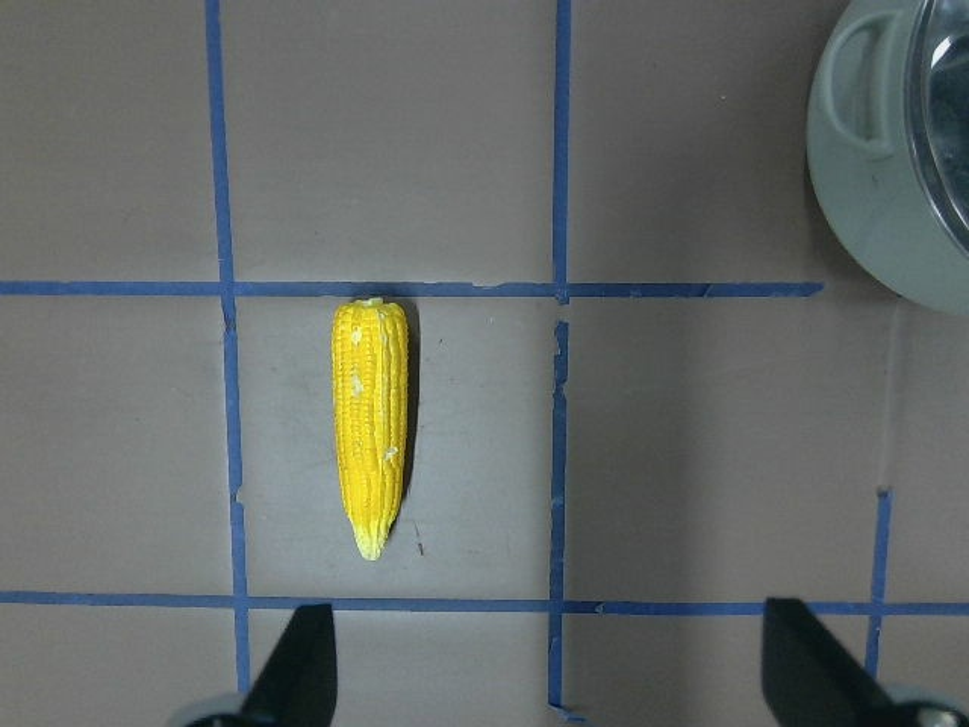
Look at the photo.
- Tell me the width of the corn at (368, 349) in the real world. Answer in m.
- 0.046 m
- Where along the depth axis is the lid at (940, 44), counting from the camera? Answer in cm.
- 36.7 cm
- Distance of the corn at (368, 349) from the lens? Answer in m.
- 0.456 m
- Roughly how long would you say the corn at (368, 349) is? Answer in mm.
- 184 mm
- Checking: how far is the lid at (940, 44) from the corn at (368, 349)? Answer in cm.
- 36.4 cm
